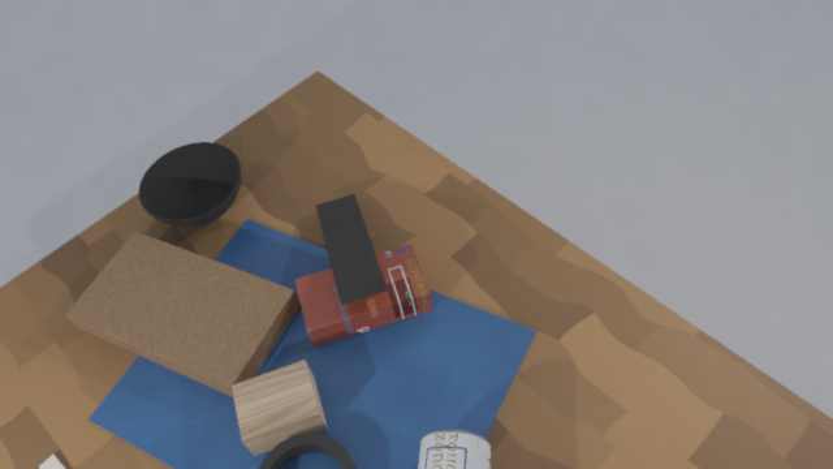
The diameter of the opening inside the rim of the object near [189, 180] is 127mm.
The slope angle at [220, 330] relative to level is 0°.
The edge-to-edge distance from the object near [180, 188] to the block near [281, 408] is 229mm.
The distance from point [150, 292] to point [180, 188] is 178mm.
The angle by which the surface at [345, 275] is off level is 18°.
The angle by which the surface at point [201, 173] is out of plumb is 42°.
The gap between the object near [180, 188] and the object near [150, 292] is 21mm.
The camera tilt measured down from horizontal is 53°.
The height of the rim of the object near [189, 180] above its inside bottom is 48mm.
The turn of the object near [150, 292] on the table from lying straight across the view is 26°.
